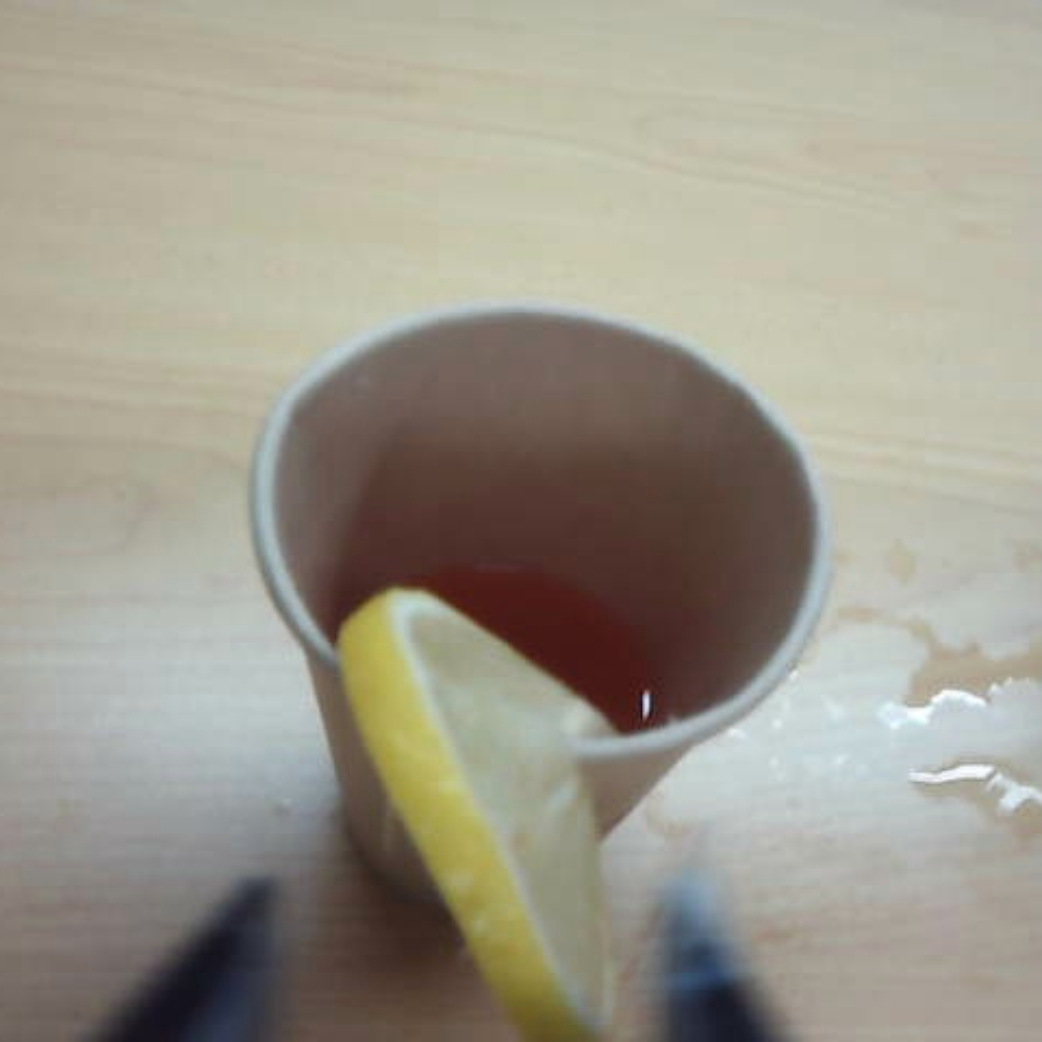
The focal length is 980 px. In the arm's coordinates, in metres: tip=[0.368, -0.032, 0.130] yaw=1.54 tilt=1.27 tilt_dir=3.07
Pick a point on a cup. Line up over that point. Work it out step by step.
Cup: at (565, 443)
Spot straight below the gripper: (464, 918)
Gap right in the image ≈ 0.011 m
Gap up in the image ≈ 0.086 m
Image right, in the arm's axes = (cos(yaw), sin(yaw)) = (cos(1.54), sin(1.54)) = (0.031, 1.000)
Image up, in the arm's axes = (-sin(yaw), cos(yaw)) = (-1.000, 0.031)
Move = gap right · image right + gap up · image up = 0.011 · (0.031, 1.000) + 0.086 · (-1.000, 0.031) = (-0.086, 0.014) m
New position = tip + move = (0.368, -0.032) + (-0.086, 0.014) = (0.282, -0.018) m
Length of the move = √((-0.086)² + 0.014²) = 0.087 m
Lined up before moving (within 0.02 m)? 0.087 ≥ 0.02, so no
